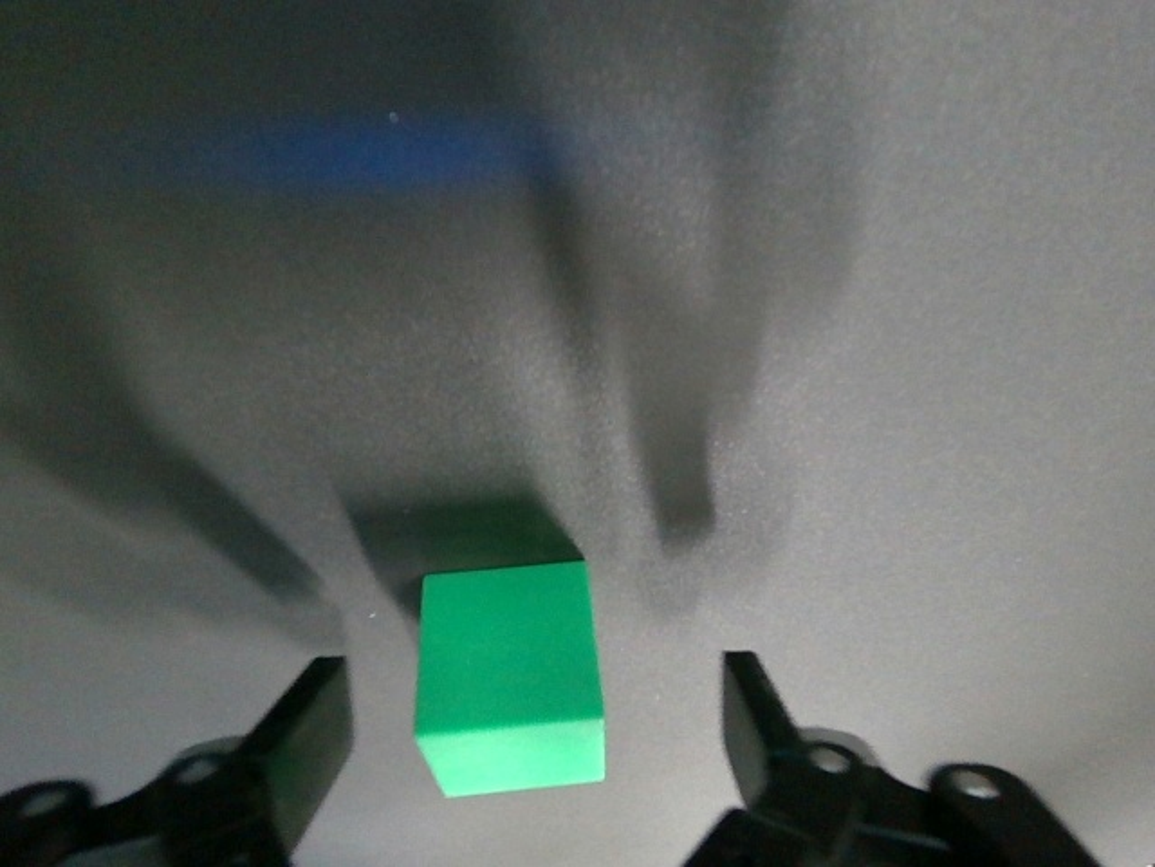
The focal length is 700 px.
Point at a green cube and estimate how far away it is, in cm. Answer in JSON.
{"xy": [511, 712], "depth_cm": 12.8}
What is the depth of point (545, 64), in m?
0.078
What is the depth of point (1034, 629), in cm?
19.6
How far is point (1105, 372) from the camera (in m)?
0.123
